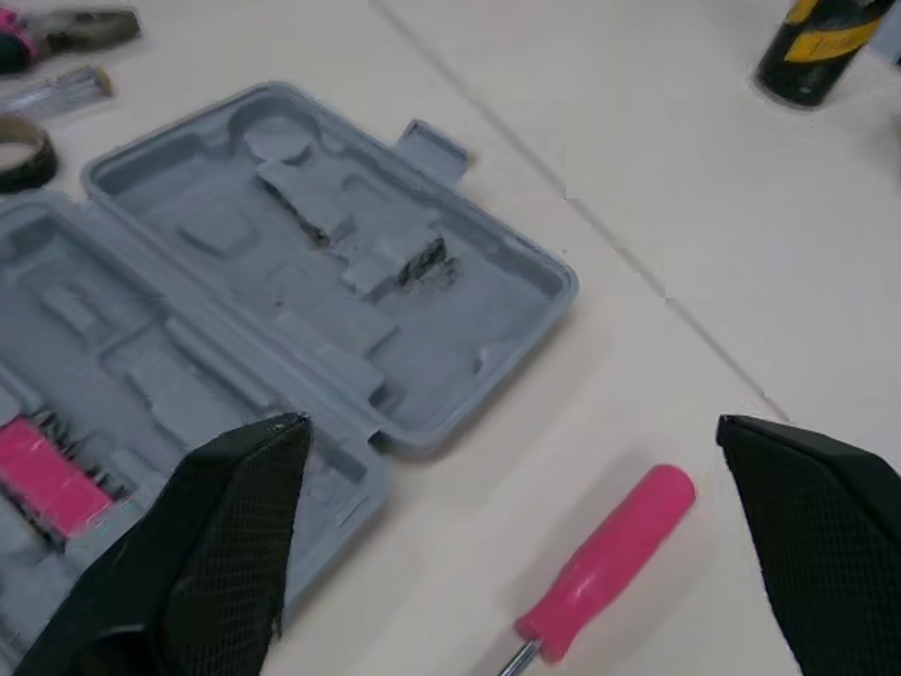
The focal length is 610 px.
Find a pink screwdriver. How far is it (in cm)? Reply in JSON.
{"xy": [607, 560], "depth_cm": 20.3}
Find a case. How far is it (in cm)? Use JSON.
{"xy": [283, 279], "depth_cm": 25.7}
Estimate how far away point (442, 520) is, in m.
0.219
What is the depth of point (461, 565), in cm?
21.2
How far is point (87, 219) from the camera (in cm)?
25.0
